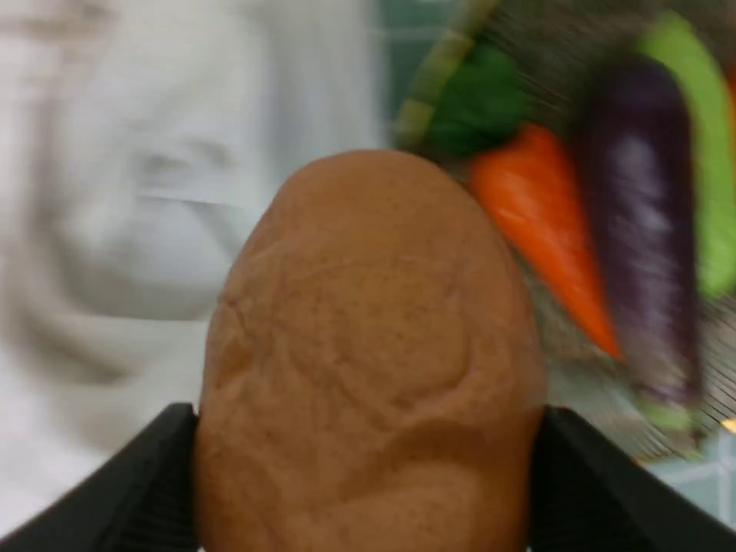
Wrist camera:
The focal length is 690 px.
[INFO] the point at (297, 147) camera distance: 0.281 m
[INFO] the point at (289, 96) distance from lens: 0.279 m
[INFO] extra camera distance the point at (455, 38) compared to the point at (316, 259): 0.193 m
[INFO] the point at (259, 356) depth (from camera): 0.098 m
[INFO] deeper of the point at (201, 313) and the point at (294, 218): the point at (201, 313)
